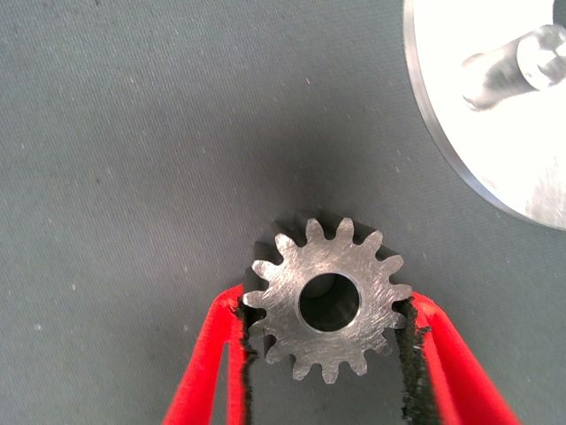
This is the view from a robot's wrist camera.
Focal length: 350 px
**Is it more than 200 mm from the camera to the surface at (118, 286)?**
no

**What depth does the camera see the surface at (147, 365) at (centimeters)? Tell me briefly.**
The distance between the lens and the surface at (147, 365) is 10.3 cm.

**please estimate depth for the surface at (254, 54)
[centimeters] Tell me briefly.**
The surface at (254, 54) has a depth from the camera of 9.9 cm.

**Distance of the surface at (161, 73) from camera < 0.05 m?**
no

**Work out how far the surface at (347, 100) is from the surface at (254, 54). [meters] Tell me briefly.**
Taking depth into account, the surface at (347, 100) and the surface at (254, 54) are 0.031 m apart.

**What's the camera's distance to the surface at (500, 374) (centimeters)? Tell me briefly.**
The surface at (500, 374) appears at a camera distance of 12.4 cm.

